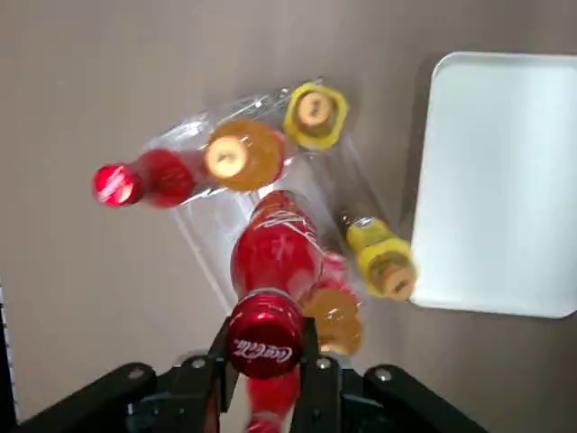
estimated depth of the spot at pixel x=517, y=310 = 551mm
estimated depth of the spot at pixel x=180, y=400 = 84mm
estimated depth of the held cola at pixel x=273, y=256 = 174mm
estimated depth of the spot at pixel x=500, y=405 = 582mm
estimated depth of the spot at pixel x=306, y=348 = 121mm
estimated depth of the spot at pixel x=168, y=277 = 592mm
